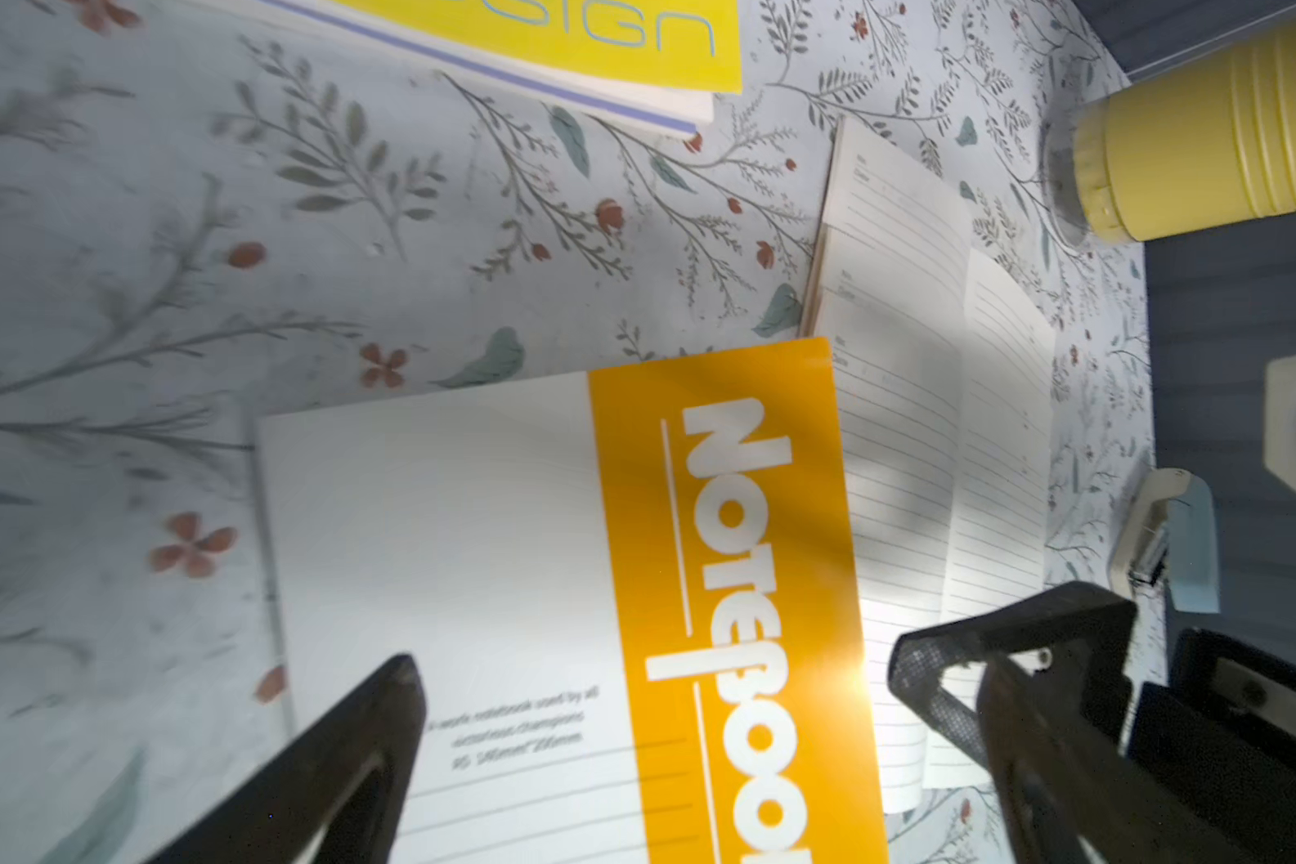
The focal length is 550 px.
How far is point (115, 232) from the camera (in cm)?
12.1
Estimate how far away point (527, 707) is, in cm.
13.5
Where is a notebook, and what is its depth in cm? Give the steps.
Location: (483, 566)
Opposite edges: (288, 662), (857, 599)
Apparent span = sqrt((857 - 288)^2 + (662 - 599)^2) = 572 px
Actual span: about 13.8 cm
Distance = focal length * actual span / apparent span = 550 * 13.8 / 572 = 13.3 cm
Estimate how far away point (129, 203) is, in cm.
12.3
